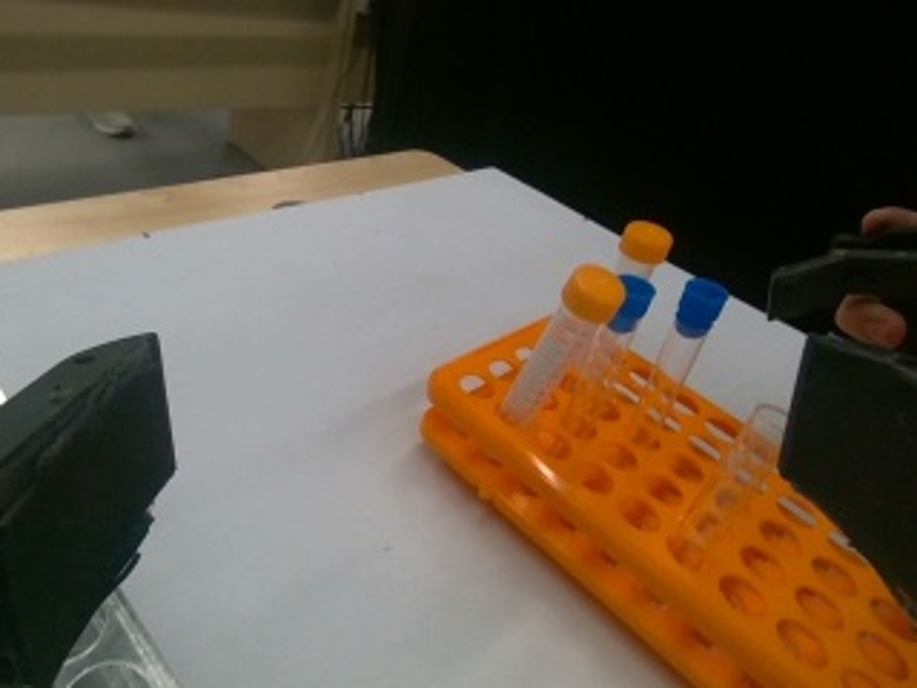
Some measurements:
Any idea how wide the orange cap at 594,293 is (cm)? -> Probably around 2.0 cm.
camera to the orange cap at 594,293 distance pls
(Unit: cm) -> 22.0 cm.
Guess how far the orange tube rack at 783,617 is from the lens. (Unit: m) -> 0.222 m, roughly.
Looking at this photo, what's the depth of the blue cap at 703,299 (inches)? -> The depth is 9.3 in.
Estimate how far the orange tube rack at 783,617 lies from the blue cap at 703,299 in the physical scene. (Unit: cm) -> Roughly 11.9 cm in a straight line.
